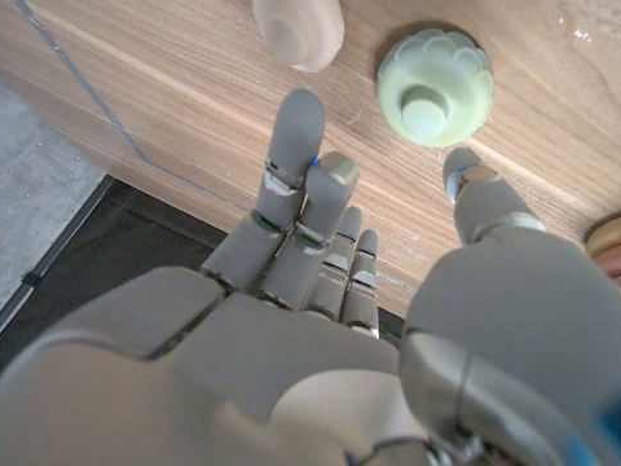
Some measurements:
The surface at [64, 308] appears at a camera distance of 70.4 centimetres.
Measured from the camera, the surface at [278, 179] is 9.8 centimetres away.
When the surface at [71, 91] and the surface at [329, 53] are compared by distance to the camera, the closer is the surface at [329, 53].
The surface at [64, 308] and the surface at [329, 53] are 81.2 centimetres apart.
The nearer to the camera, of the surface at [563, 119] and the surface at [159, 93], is the surface at [563, 119].
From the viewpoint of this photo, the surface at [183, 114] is 33.6 centimetres away.
